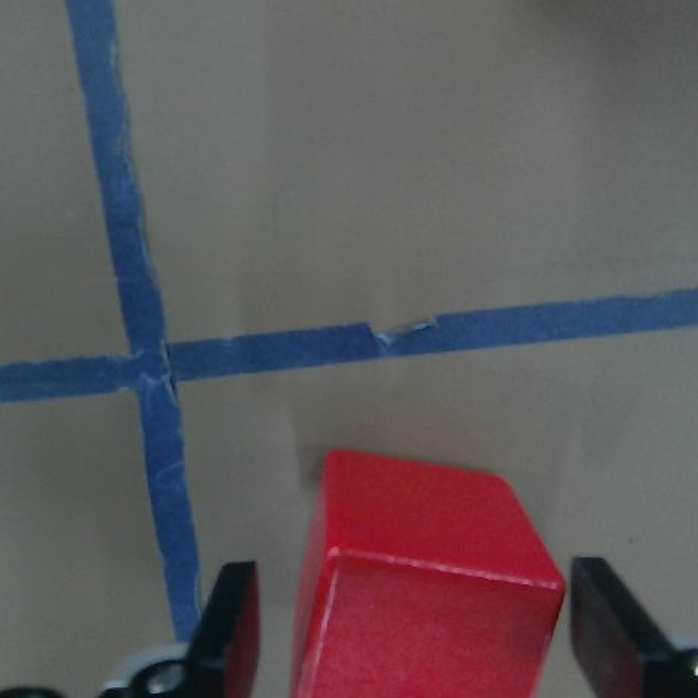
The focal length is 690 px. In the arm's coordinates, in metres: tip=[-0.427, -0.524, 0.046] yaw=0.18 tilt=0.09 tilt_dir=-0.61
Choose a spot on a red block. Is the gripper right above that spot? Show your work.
Red block: at (434, 586)
Going straight down, the gripper lands at: (410, 590)
Offset right in the picture ~ 0.003 m
Offset up in the picture ~ 0.014 m
Picture right, in the arm's axes = (cos(yaw), sin(yaw)) = (cos(0.18), sin(0.18)) = (0.984, 0.179)
Picture up, in the arm's axes = (-sin(yaw), cos(yaw)) = (-0.179, 0.984)
Move = offset right * picture right + offset up * picture up = 0.003 * (0.984, 0.179) + 0.014 * (-0.179, 0.984) = (0.000, 0.014) m
New position = tip + move = (-0.427, -0.524) + (0.000, 0.014) = (-0.427, -0.510) m
Distance to move = sqrt(0.000**2 + 0.014**2) = 0.014 m
Lined up (within 0.02 m)? 0.014 < 0.02, so yes
